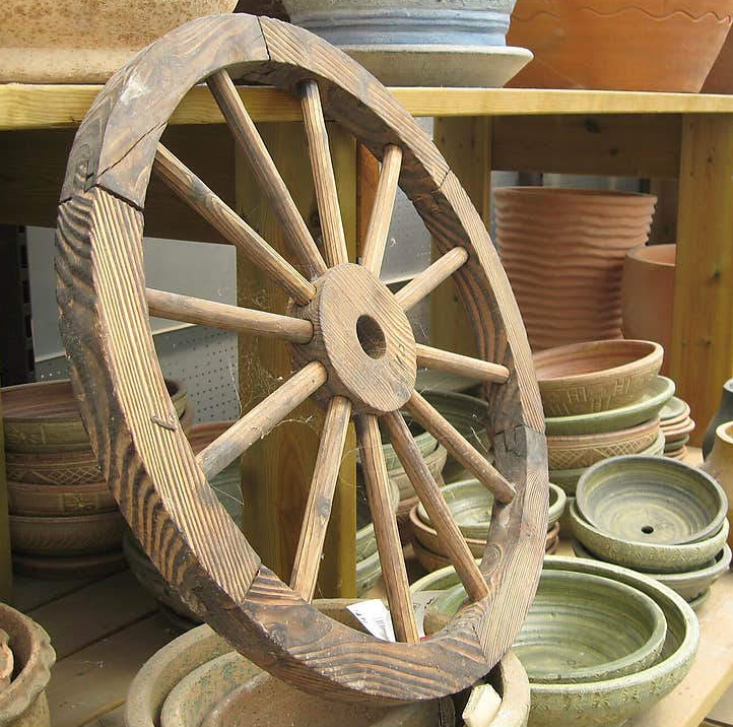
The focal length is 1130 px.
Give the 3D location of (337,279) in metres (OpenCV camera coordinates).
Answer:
(-0.03, -0.09, 1.27)

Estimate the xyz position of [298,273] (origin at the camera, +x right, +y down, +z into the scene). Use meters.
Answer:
(-0.08, -0.10, 1.27)

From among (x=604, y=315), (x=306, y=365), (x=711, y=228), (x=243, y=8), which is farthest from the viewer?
(x=604, y=315)

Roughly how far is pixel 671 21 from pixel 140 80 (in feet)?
4.51

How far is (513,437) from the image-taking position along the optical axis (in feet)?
5.12

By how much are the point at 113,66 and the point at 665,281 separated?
186 cm

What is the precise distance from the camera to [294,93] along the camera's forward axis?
134 centimetres

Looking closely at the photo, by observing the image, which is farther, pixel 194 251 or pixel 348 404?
pixel 194 251

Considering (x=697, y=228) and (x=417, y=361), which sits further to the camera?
(x=697, y=228)

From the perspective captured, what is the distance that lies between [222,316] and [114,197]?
0.57ft

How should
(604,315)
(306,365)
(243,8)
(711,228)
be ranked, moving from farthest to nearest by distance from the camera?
(604,315), (711,228), (243,8), (306,365)

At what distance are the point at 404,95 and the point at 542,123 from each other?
1.55m

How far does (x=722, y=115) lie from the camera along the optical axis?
2568 mm

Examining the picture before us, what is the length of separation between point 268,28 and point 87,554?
1037 millimetres

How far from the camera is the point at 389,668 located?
1.16 meters

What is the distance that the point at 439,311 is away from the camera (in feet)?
10.1

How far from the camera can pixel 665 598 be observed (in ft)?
5.40

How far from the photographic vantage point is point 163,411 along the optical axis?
1.00m

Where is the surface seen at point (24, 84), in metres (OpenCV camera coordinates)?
(-0.32, -0.26, 1.05)

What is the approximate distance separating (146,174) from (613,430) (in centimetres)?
132

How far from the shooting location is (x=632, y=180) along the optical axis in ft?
17.1

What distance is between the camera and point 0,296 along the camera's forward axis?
222 cm

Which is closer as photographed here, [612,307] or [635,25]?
[635,25]
